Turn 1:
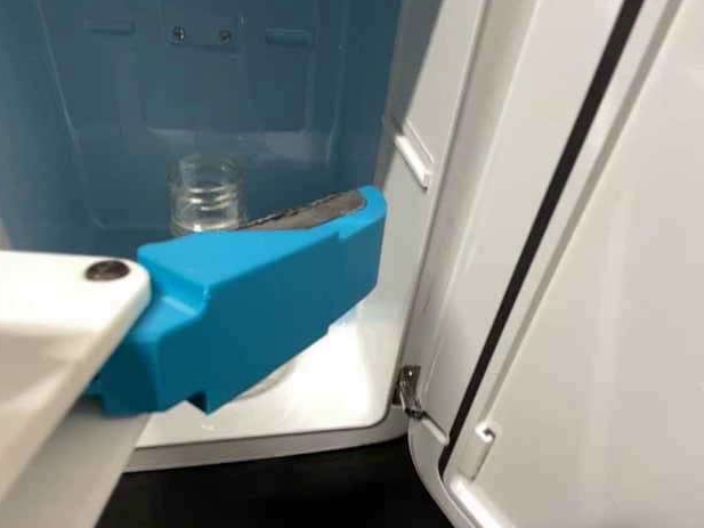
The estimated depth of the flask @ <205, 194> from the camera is 9 inches.
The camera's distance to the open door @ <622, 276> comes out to 6 inches.
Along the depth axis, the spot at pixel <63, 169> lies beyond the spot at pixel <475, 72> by 7 inches.
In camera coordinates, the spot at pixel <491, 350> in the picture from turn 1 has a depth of 8 inches.
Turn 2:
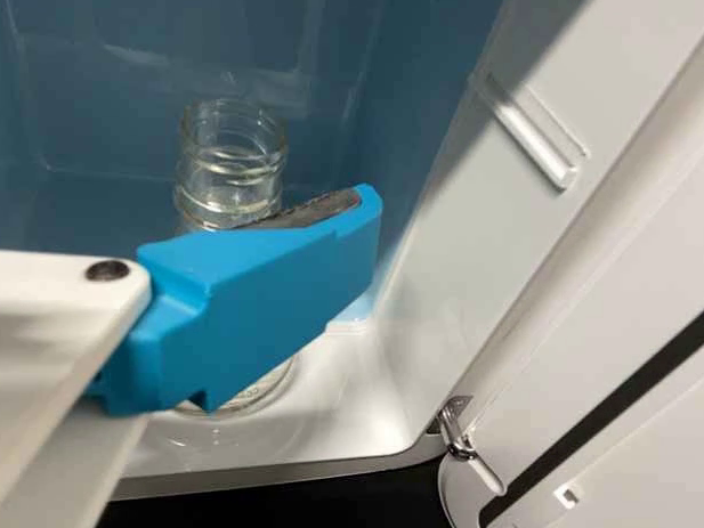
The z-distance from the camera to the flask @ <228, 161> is 6 inches.
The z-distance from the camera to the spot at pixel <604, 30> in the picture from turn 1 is 5 inches.
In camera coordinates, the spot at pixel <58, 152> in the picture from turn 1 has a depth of 13 inches.
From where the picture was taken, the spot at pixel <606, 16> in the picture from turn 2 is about 5 inches away.
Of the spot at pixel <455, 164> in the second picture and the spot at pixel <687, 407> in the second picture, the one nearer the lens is the spot at pixel <687, 407> in the second picture.
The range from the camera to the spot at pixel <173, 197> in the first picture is 9 inches.
